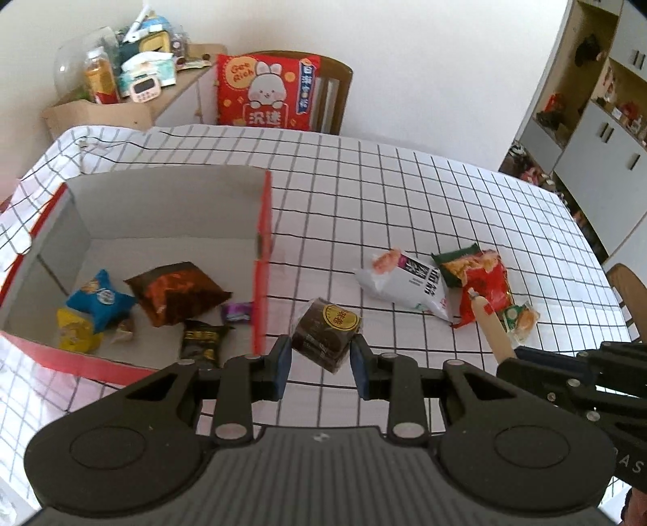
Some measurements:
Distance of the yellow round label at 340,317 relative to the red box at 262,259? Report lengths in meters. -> 0.117 m
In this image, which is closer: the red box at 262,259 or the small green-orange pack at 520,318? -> The red box
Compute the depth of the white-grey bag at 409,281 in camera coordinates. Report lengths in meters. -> 0.324 m
